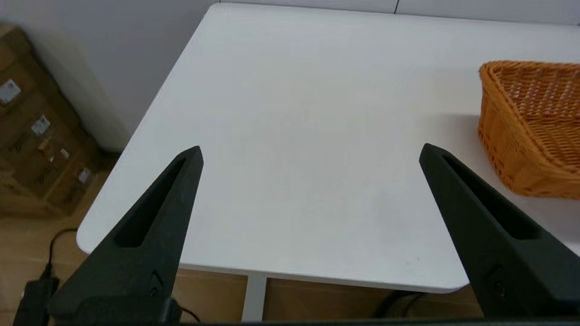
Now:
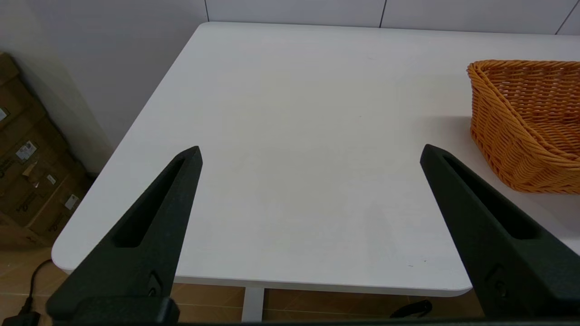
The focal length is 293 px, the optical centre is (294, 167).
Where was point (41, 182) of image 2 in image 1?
[55, 156]
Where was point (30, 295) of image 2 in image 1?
[49, 261]
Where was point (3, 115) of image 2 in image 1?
[18, 90]
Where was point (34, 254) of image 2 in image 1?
[52, 223]
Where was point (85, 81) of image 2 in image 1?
[96, 59]
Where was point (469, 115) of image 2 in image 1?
[478, 114]
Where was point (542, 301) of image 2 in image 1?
on the gripper
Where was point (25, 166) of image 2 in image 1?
[40, 141]
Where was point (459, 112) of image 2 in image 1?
[469, 110]
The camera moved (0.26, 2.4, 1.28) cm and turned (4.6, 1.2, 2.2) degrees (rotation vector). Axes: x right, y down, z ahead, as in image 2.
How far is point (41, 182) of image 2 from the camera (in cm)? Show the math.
Match in image 1: (55, 156)
Lens distortion: small
Corrected for the turn = (55, 156) rotated by (-4.6, -1.2, -2.2) degrees = (44, 189)
Parallax in y = 189 - 182 = 7 px, too small to triangulate
Estimated depth ≈ 100.4 cm
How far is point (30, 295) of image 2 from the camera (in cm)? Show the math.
Match in image 1: (49, 261)
Lens distortion: small
Corrected for the turn = (49, 261) rotated by (-4.6, -1.2, -2.2) degrees = (35, 300)
Parallax in x = 35 - 30 = 5 px, too small to triangulate
Estimated depth ≈ 97.2 cm
